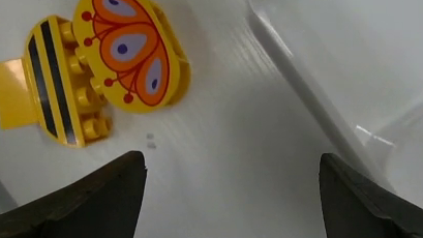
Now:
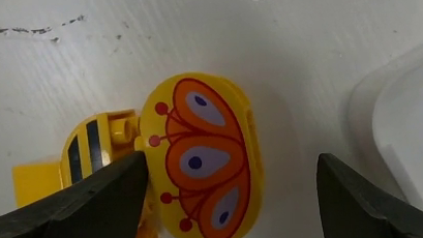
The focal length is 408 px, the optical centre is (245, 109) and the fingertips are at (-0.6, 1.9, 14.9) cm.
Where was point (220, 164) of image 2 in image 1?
[141, 44]
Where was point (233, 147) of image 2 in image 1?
[146, 29]
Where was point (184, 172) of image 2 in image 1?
[116, 58]
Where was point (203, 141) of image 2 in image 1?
[123, 31]
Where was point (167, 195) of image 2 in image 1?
[108, 80]
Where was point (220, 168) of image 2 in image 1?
[142, 47]
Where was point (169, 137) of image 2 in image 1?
[97, 35]
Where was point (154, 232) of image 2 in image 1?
[106, 116]
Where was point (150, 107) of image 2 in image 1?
[78, 16]
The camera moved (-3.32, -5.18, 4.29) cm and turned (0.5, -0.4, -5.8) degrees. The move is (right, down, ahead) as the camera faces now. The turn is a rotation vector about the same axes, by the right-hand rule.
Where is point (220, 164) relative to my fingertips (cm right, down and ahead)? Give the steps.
In image 1: (141, 44)
Lens distortion: small
Without the rotation = (141, 44) rotated by (-0.5, 0.4, 5.8) degrees = (151, 38)
Parallax in y = 38 − 164 = -126 px
Pixels from centre = 38 − 109 = -71 px
Depth = (focal length × move down − pixels from centre × move ahead) / parallax = (408 × (-5.18) − (-71) × 4.29) / (-126) = (-2113.44 − (-304.59)) / (-126) = -1808.85 / (-126) = 14.4 cm
Right of the camera = (x − centre x) × depth / focal length = (220 − 245) × 14.4 / 408 = -0.9 cm
Down from the camera = (y − centre y) × depth / focal length = (164 − 109) × 14.4 / 408 = 1.9 cm
From the fingertips = (right, down, depth) − fingertips = (-0.9, 1.9, 14.4) − (-0.6, 1.9, 14.9) = (-0.3, 0.0, -0.5) cm
Between the fingers? yes
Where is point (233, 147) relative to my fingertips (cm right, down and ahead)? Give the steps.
In image 1: (146, 29)
Lens distortion: small
Without the rotation = (146, 29) rotated by (-0.5, 0.4, 5.8) degrees = (158, 23)
Parallax in y = 23 − 147 = -124 px
Pixels from centre = 23 − 109 = -86 px
Depth = (focal length × move down − pixels from centre × move ahead) / parallax = (408 × (-5.18) − (-86) × 4.29) / (-124) = (-2113.44 − (-368.94)) / (-124) = -1744.5 / (-124) = 14.1 cm
Right of the camera = (x − centre x) × depth / focal length = (233 − 245) × 14.1 / 408 = -0.4 cm
Down from the camera = (y − centre y) × depth / focal length = (147 − 109) × 14.1 / 408 = 1.3 cm
From the fingertips = (right, down, depth) − fingertips = (-0.4, 1.3, 14.1) − (-0.6, 1.9, 14.9) = (0.2, -0.6, -0.8) cm
Between the fingers? maybe
